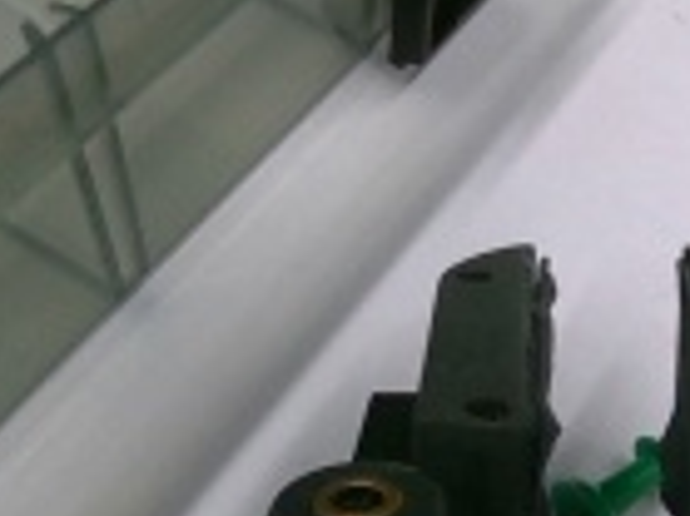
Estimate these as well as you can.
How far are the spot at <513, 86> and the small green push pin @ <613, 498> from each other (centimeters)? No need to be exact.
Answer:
I get 6 cm.
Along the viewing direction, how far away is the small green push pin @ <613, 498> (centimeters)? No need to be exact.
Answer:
I'd say 11 cm.
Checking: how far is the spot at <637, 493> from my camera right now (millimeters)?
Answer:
I'd say 109 mm.
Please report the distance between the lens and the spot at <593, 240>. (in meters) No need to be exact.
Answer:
I'd say 0.13 m.
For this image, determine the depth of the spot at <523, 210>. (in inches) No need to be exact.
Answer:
Maybe 5 in.
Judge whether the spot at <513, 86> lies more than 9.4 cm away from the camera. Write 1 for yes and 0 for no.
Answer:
1
